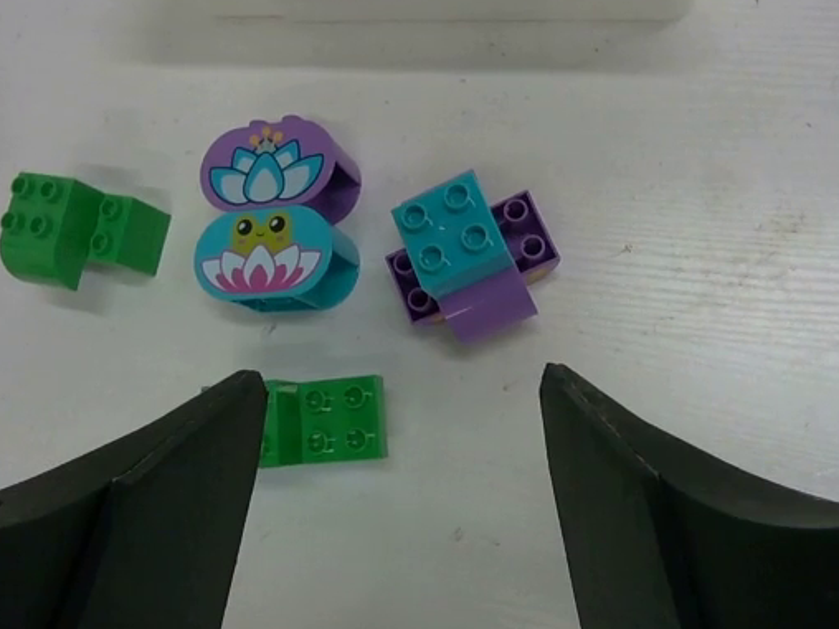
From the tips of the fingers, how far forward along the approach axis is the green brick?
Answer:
1.7 inches.
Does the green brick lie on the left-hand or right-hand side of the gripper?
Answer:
Left.
